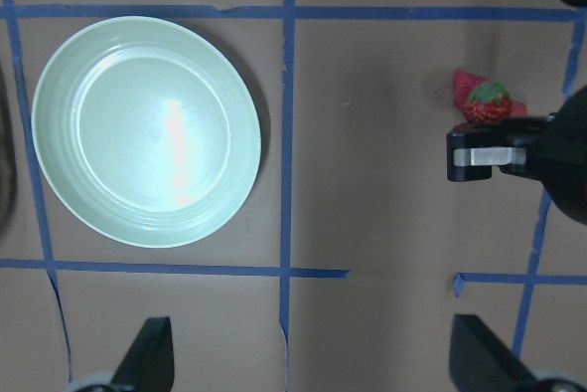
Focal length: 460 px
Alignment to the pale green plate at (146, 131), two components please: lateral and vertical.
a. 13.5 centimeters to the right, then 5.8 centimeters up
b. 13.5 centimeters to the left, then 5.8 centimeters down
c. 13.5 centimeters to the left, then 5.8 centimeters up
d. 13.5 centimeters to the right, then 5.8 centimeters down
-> c
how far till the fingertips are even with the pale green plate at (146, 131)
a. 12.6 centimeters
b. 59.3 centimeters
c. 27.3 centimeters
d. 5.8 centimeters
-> c
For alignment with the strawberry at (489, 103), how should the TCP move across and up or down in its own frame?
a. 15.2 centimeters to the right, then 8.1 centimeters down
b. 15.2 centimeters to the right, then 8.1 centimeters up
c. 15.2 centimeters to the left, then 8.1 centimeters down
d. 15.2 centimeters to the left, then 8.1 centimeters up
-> b
